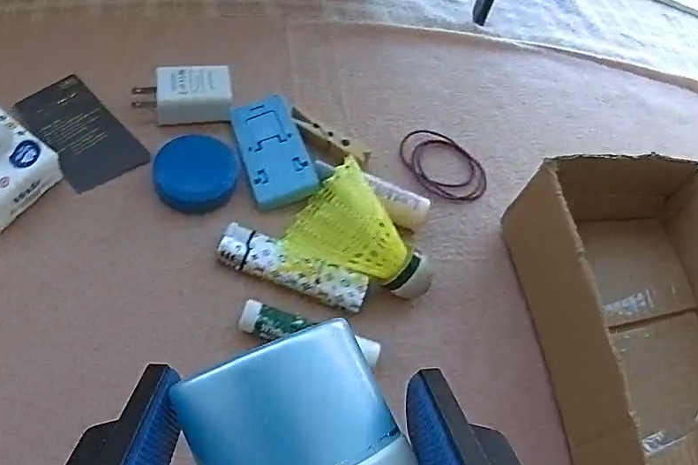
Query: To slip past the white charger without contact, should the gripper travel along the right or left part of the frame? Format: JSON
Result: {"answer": "right"}
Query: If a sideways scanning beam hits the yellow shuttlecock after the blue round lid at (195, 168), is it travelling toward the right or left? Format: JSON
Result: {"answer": "right"}
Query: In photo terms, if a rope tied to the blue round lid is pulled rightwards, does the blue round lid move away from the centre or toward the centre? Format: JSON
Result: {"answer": "toward the centre"}
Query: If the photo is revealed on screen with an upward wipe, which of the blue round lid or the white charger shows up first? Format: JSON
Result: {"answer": "the blue round lid"}
